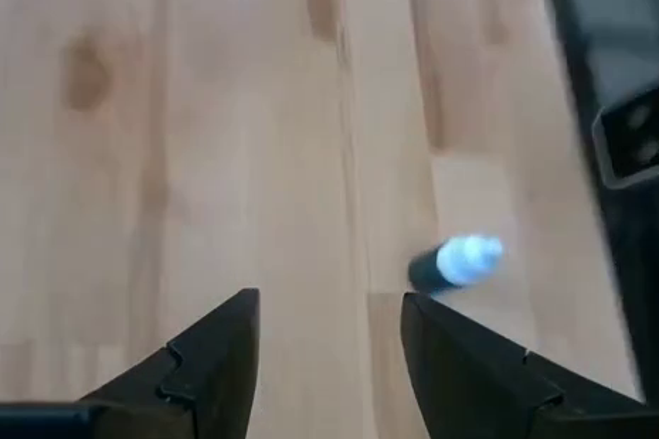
Can I get the width of the white cap?
Options: 2.3 cm | 0.5 cm | 1.1 cm
2.3 cm
